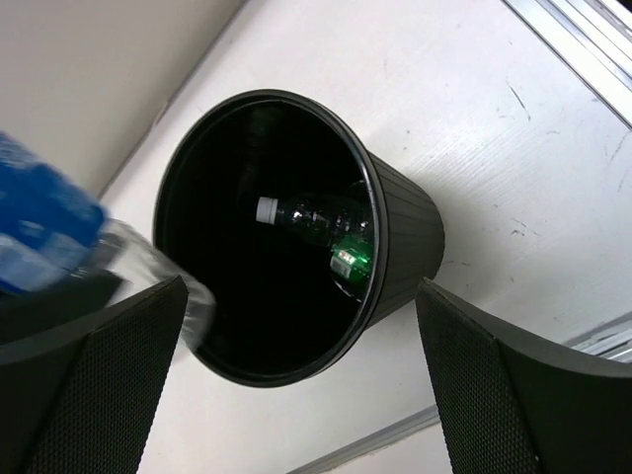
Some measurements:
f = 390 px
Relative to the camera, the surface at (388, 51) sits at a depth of 53 centimeters.
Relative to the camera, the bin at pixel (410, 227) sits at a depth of 34 centimeters.
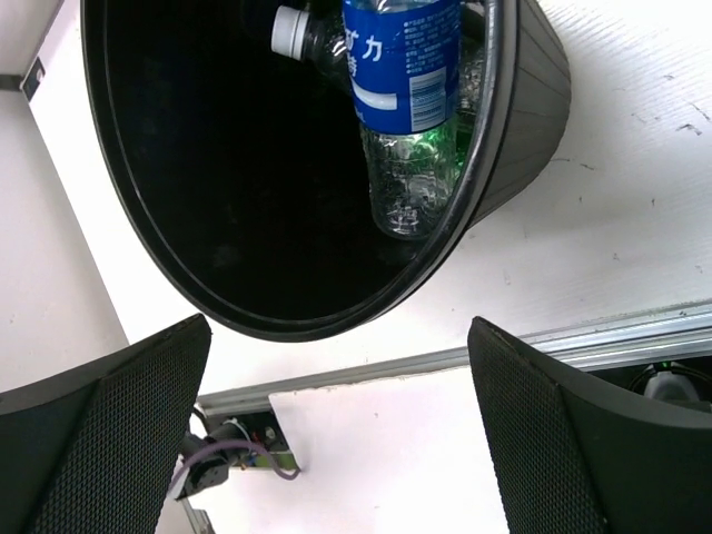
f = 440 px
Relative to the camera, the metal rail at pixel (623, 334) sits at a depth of 37 centimeters.
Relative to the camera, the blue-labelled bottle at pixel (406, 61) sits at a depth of 22 centimeters.
